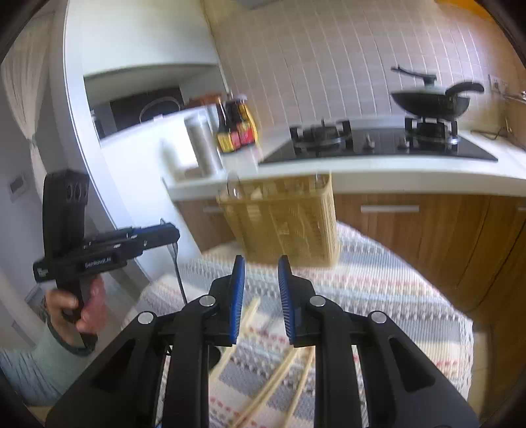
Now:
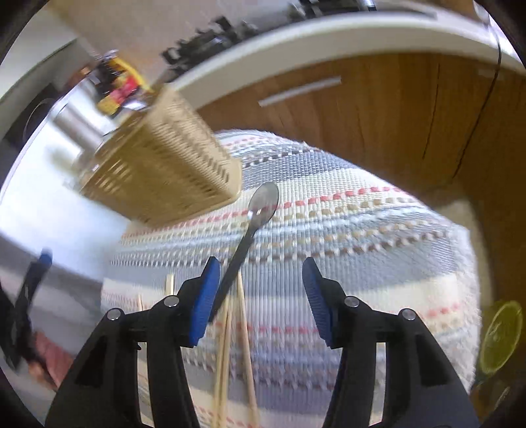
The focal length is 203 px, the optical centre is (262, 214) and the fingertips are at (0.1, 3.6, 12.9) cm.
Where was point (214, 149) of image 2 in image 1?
[335, 230]
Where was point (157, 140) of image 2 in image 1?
[318, 209]
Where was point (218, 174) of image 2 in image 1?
[332, 247]
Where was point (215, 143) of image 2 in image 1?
[335, 226]
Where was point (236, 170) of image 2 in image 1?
[338, 249]
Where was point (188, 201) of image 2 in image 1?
[300, 256]
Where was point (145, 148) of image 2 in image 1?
[303, 209]
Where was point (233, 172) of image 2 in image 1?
[337, 249]
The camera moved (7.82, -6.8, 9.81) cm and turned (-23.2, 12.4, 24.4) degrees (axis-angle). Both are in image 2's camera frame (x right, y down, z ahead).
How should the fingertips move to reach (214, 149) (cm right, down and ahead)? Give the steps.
Same point in image 1: (335, 230)
Lens distortion: too large to triangulate
Estimated depth ≈ 18.9 cm
Right of the camera ≈ -4.6 cm
Down from the camera ≈ -6.3 cm
Offset = (right, down, depth) - fingertips = (-4.6, -6.3, 18.9) - (0.1, 3.6, 12.9) = (-4.7, -9.9, 6.0) cm
Would closing now pinch that exact spot? no
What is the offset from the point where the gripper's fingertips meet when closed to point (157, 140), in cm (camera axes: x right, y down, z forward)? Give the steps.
Same point in image 1: (318, 209)
Lens distortion: too large to triangulate
Estimated depth ≈ 14.4 cm
Right of the camera ≈ -8.7 cm
Down from the camera ≈ -6.1 cm
Offset = (right, down, depth) - fingertips = (-8.7, -6.1, 14.4) - (0.1, 3.6, 12.9) = (-8.8, -9.7, 1.5) cm
Would closing now pinch that exact spot? no
